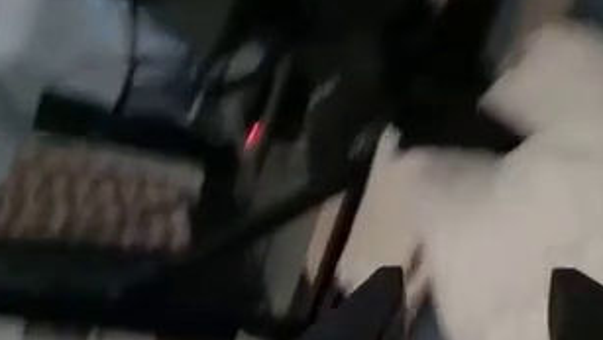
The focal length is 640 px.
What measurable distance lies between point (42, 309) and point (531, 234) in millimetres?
495

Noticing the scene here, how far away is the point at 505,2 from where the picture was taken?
1.624ft

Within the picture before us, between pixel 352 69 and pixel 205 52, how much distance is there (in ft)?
0.256

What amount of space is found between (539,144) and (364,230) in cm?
30.9

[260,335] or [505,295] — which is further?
[260,335]

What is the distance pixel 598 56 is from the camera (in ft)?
0.996

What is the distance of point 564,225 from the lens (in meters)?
0.295

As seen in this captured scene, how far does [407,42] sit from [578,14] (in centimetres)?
13.8

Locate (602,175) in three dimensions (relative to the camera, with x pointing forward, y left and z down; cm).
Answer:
(27.9, -14.1, 0.3)

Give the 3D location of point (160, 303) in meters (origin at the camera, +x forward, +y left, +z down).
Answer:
(0.676, 0.138, 0.135)

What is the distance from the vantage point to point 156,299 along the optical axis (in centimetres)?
67.3

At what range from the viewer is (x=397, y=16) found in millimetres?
354

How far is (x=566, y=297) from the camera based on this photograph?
0.294 ft

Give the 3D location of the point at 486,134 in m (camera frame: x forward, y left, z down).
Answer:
(0.351, -0.106, -0.020)

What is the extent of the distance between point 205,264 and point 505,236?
1.266 feet

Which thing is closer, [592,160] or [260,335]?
[592,160]

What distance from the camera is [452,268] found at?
36.6 centimetres

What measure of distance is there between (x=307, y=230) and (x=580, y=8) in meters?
0.468

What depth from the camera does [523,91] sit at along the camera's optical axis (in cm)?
34.1

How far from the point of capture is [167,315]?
0.679 meters
